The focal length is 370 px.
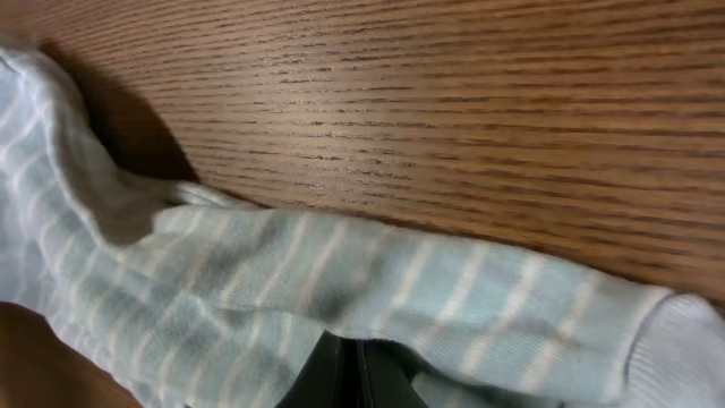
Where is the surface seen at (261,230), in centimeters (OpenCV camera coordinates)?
(-2.8, 0.8, 10.7)

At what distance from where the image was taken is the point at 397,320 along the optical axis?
88mm

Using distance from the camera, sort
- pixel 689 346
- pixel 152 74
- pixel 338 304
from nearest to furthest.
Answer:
pixel 689 346 → pixel 338 304 → pixel 152 74

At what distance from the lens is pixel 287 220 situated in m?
0.105

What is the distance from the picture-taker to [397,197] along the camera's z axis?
0.093 meters

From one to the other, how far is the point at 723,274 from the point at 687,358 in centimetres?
1.6

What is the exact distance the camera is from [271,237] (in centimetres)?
10.6

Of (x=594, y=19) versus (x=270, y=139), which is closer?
(x=594, y=19)

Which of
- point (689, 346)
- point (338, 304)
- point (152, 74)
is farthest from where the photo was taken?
point (152, 74)

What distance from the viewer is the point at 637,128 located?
2.73 inches

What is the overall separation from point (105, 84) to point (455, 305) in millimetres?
157

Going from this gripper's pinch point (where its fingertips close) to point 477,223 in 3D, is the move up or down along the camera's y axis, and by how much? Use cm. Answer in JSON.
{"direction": "up", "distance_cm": 3.0}

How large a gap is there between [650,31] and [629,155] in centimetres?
2.3

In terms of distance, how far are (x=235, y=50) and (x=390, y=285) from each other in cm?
8.6

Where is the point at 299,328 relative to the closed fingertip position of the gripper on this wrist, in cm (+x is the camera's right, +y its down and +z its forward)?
(-1.6, -0.1, 0.4)

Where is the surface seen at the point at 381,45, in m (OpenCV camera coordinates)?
(0.006, -0.039, 0.092)

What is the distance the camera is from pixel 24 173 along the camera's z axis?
0.150 m

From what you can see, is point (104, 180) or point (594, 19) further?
point (104, 180)

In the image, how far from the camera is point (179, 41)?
12.6 centimetres

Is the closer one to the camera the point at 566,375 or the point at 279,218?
the point at 566,375

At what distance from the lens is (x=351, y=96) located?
0.097 metres

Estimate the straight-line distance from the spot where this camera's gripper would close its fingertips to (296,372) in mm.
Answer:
20

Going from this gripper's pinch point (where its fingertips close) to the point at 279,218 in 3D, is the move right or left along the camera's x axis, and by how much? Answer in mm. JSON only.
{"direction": "left", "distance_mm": 23}

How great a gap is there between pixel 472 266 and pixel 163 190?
0.107m

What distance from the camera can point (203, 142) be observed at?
12.3cm

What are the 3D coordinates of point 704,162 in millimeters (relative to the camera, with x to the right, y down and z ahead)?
(62, -7, 65)

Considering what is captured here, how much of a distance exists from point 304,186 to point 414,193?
3.3 centimetres
